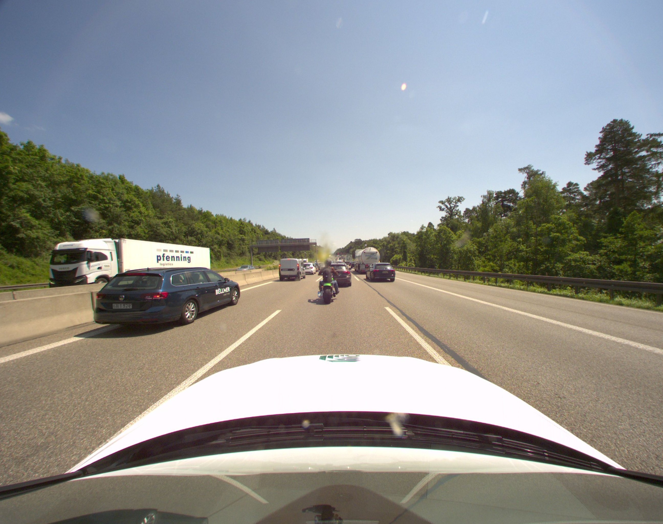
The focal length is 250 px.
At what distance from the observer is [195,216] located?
68781 mm

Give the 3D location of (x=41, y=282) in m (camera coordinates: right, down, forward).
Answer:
(-29.21, 2.15, 24.61)

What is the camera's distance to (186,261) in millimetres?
28365

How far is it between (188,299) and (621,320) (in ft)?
35.6

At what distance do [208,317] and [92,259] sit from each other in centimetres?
2058

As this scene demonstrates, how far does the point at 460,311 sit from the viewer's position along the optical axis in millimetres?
7310

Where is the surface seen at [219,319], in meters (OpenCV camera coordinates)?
(-3.20, 1.60, 6.81)

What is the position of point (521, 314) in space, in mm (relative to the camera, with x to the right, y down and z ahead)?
(5091, 1466, 6817)

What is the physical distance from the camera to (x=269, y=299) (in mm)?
10263

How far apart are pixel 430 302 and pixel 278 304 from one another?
548 cm

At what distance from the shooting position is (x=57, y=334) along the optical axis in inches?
217

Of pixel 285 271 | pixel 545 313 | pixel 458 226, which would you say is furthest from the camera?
pixel 458 226

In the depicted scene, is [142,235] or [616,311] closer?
[616,311]

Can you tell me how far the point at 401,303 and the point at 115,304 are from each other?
7.92m

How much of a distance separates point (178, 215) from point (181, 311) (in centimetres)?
6333

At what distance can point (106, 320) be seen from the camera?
5.05 metres

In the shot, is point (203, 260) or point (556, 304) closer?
point (556, 304)

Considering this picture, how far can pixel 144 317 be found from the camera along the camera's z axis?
17.0ft

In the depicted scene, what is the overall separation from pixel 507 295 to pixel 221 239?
75.9 meters

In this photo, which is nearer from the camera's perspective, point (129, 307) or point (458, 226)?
point (129, 307)

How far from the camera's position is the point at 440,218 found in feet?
224

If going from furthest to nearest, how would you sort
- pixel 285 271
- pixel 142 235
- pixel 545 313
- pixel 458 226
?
pixel 458 226
pixel 142 235
pixel 285 271
pixel 545 313

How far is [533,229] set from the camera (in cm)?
2956
